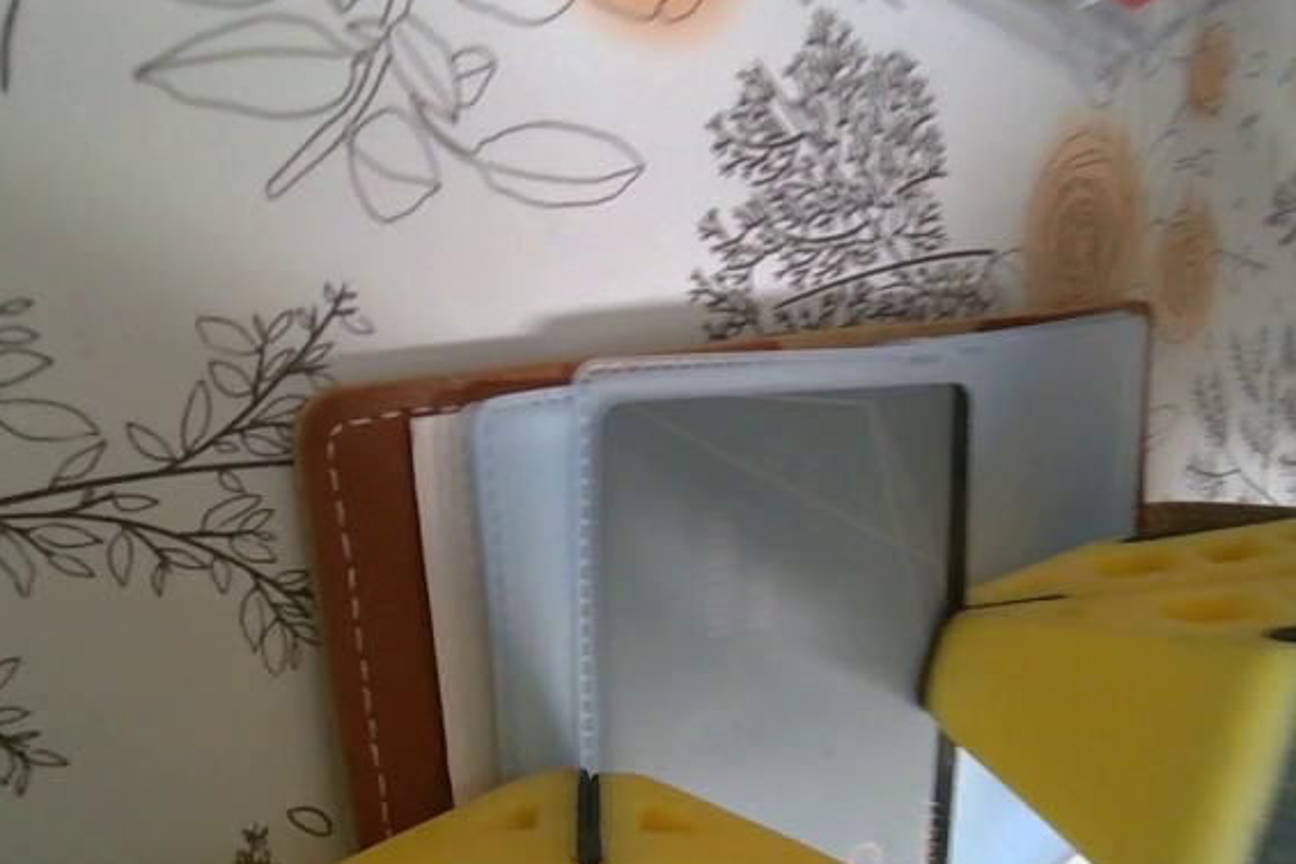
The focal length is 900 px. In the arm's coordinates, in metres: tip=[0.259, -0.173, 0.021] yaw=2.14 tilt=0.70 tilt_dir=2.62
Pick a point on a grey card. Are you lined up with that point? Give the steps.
Grey card: pixel (769, 585)
Going straight down, the gripper lands at: (534, 783)
Gap right in the picture ≈ 0.028 m
Gap up in the picture ≈ 0.020 m
Picture right, in the arm's axes = (cos(yaw), sin(yaw)) = (cos(2.14), sin(2.14)) = (-0.539, 0.842)
Picture up, in the arm's axes = (-sin(yaw), cos(yaw)) = (-0.842, -0.539)
Move = gap right * picture right + gap up * picture up = 0.028 * (-0.539, 0.842) + 0.020 * (-0.842, -0.539) = (-0.032, 0.013) m
Target = tip + move = (0.259, -0.173) + (-0.032, 0.013) = (0.227, -0.160) m
Distance to move = sqrt((-0.032)^2 + 0.013^2) = 0.035 m
Lined up (within 0.02 m)? 0.035 >= 0.02, so no
